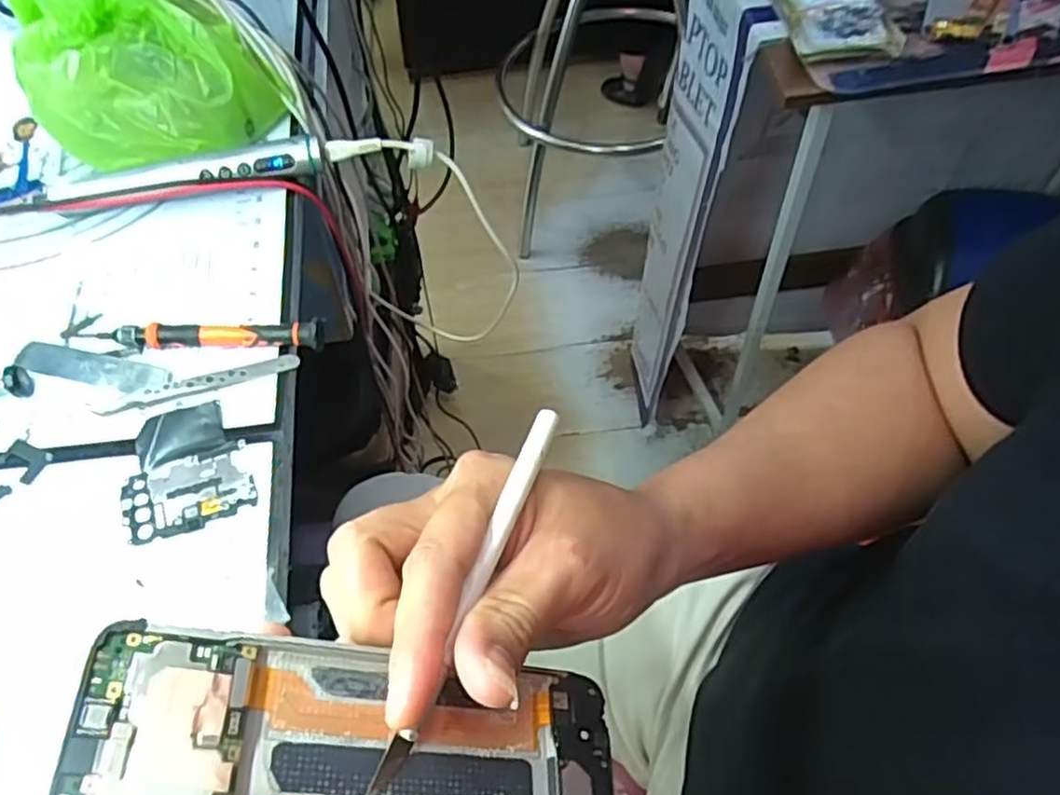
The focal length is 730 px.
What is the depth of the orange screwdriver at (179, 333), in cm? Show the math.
Edges: (67, 335), (323, 335)
Actual span parallel to the image plane ≈ 14.1 cm
Span in the image = 323 - 67 = 256 px
Distance from the camera = focal length × actual span / span in the image = 730 × 14.1 / 256 = 40.2 cm
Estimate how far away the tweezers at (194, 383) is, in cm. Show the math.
Edges: (92, 409), (297, 367)
Actual span parallel to the image plane ≈ 11.3 cm
Span in the image = √((297 - 92)² + (409 - 367)²) = 209 px
Distance from the camera = focal length × actual span / span in the image = 730 × 11.3 / 209 = 39.5 cm
